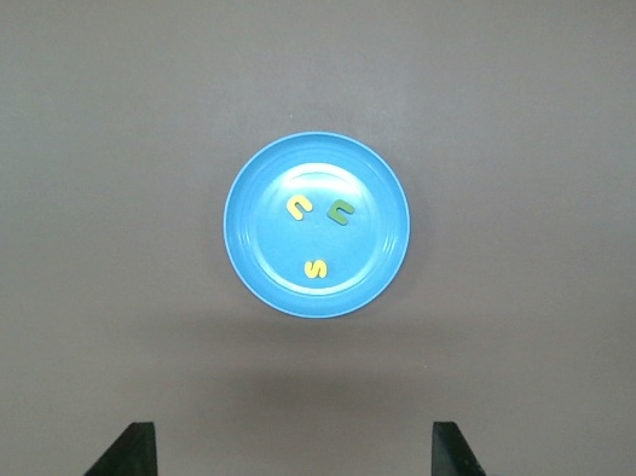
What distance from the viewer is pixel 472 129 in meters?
0.510

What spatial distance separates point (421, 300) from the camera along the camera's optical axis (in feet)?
1.712

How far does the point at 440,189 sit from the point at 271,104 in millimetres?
206

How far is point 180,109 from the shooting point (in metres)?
0.516

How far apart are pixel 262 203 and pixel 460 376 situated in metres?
0.295

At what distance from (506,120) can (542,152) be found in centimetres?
5.4

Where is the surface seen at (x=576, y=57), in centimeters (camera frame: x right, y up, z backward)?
(27.8, 19.5, -50.3)

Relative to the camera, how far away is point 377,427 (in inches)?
20.82

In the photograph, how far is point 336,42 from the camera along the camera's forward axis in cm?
50.8

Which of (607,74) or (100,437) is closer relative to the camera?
(607,74)

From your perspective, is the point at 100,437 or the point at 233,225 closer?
the point at 233,225

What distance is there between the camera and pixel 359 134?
51.3cm

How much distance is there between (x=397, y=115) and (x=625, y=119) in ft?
0.819

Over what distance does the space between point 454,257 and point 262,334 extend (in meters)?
0.230

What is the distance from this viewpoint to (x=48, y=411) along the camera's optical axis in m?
0.537

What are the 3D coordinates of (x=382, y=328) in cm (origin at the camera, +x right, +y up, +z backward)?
(7.3, -10.2, -52.4)

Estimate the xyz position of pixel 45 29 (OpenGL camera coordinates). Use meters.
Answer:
(-0.293, 0.225, -0.514)

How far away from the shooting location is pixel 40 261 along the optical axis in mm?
528

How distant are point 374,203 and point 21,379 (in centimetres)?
45.2

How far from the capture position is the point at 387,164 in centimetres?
51.4
